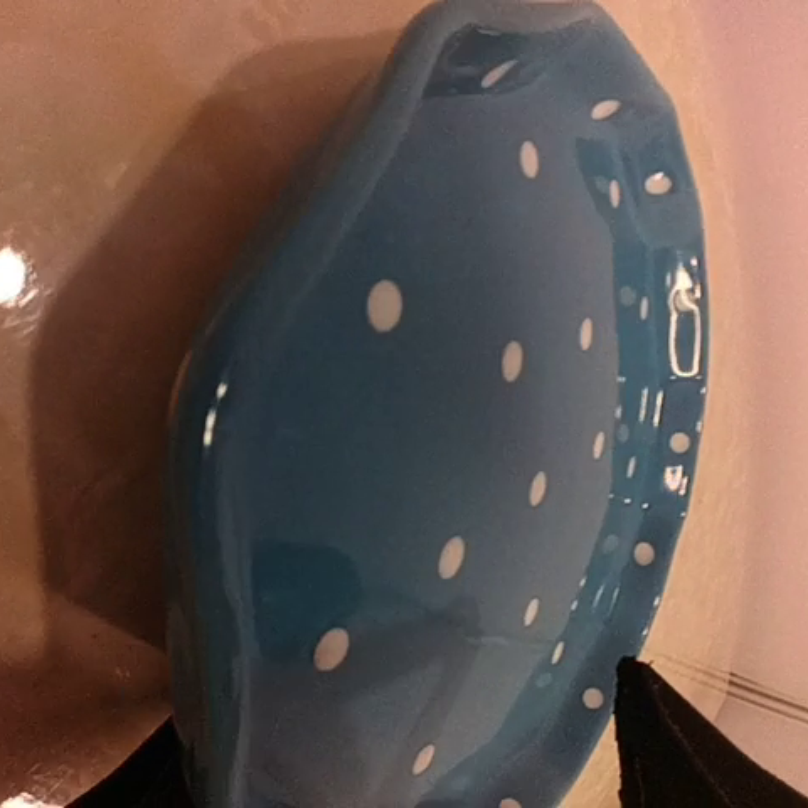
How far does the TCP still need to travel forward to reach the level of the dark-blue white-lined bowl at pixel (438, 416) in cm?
approx. 4.1 centimetres
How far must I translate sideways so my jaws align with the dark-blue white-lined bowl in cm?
right: 0.2 centimetres
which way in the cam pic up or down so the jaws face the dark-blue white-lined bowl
up
